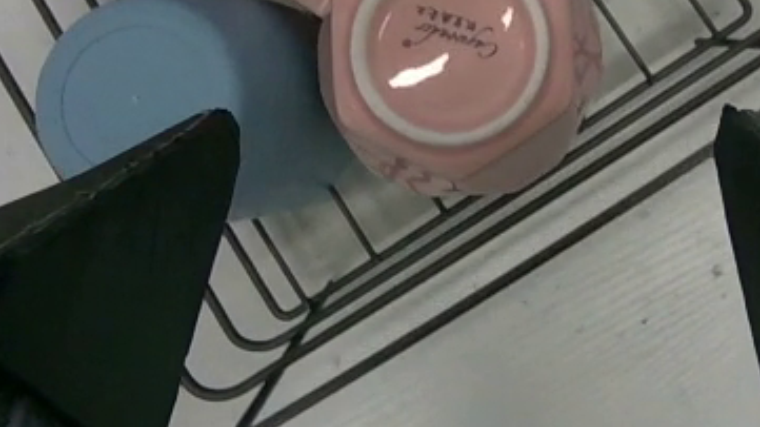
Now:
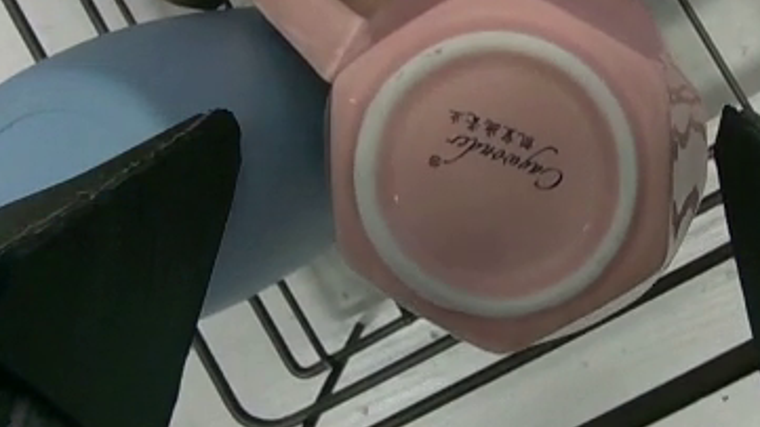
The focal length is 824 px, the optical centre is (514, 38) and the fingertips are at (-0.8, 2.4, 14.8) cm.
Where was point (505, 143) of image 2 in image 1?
[456, 27]
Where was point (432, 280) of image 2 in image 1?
[410, 125]
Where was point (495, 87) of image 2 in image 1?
out of view
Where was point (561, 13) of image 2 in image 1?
out of view
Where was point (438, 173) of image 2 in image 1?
[410, 52]
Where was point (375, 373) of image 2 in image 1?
[344, 318]
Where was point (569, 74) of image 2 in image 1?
out of view
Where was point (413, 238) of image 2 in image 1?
[395, 97]
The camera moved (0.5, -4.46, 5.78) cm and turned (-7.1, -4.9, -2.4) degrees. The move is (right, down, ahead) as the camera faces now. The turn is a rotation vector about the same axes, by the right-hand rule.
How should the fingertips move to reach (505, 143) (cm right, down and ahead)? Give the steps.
In image 1: (456, 27)
Lens distortion: small
Without the rotation = (456, 27) rotated by (7.1, 4.9, 2.4) degrees = (529, -77)
Disparity in y = -77 − 143 = -220 px
Pixels from centre = -77 − 38 = -115 px
Depth = (focal length × move down − pixels from centre × move ahead) / disparity = (824 × (-4.46) − (-115) × 5.78) / (-220) = (-3675.04 − (-664.7)) / (-220) = -3010.34 / (-220) = 13.7 cm
Right of the camera = (x − centre x) × depth / focal length = (505 − 514) × 13.7 / 824 = -0.1 cm
Down from the camera = (y − centre y) × depth / focal length = (143 − 38) × 13.7 / 824 = 1.7 cm
From the fingertips = (right, down, depth) − fingertips = (-0.1, 1.7, 13.7) − (-0.8, 2.4, 14.8) = (0.7, -0.7, -1.1) cm
If I closed now, would that point be between the fingertips? maybe
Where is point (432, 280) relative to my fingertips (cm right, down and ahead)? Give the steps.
In image 1: (410, 125)
Lens distortion: small
Without the rotation = (410, 125) rotated by (7.1, 4.9, 2.4) degrees = (480, 19)
Disparity in y = 19 − 280 = -261 px
Pixels from centre = 19 − 38 = -19 px
Depth = (focal length × move down − pixels from centre × move ahead) / disparity = (824 × (-4.46) − (-19) × 5.78) / (-261) = (-3675.04 − (-109.82)) / (-261) = -3565.22 / (-261) = 13.7 cm
Right of the camera = (x − centre x) × depth / focal length = (432 − 514) × 13.7 / 824 = -1.4 cm
Down from the camera = (y − centre y) × depth / focal length = (280 − 38) × 13.7 / 824 = 4.0 cm
From the fingertips = (right, down, depth) − fingertips = (-1.4, 4.0, 13.7) − (-0.8, 2.4, 14.8) = (-0.6, 1.6, -1.1) cm
If I closed now, would that point be between the fingertips? yes
